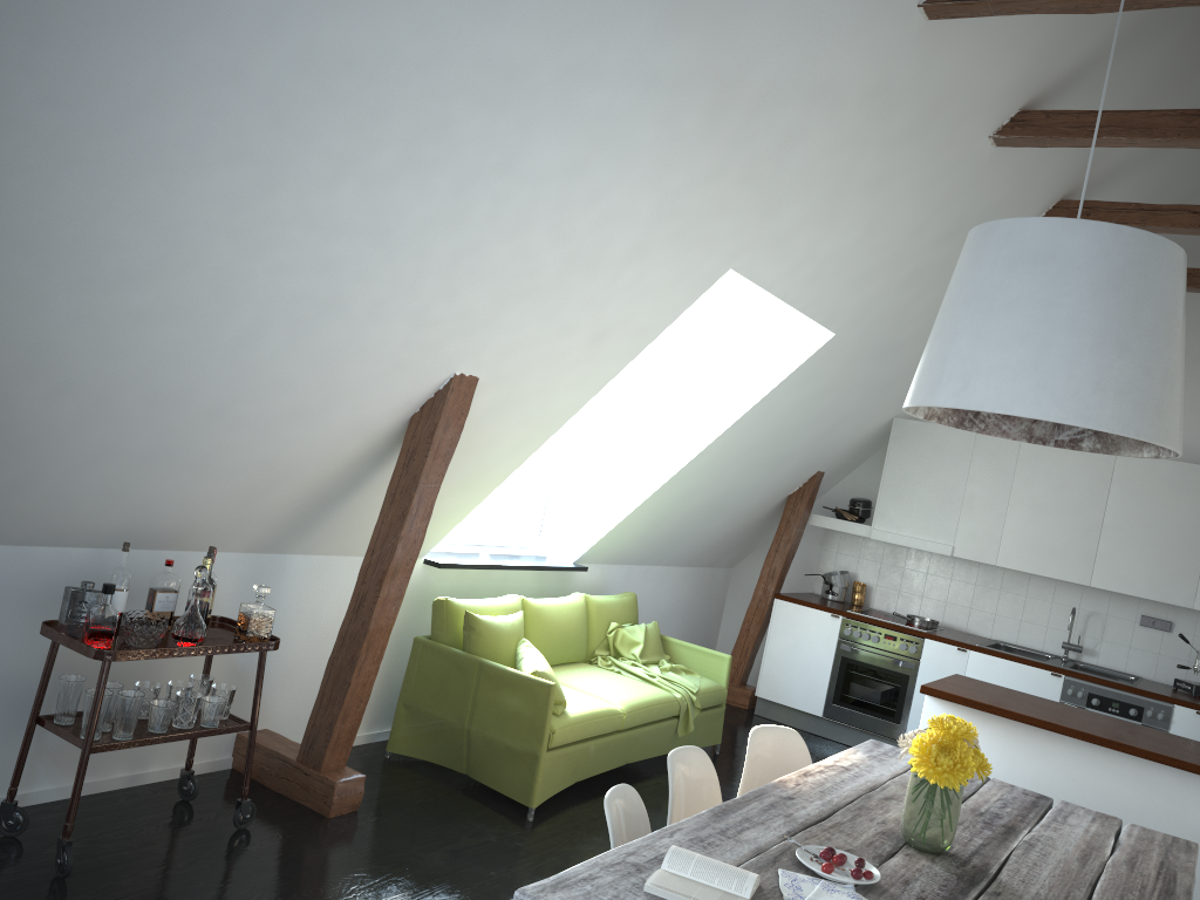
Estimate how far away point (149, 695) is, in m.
3.697
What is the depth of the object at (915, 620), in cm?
751.3
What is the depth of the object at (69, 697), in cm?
353.0
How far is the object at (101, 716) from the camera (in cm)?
344.1
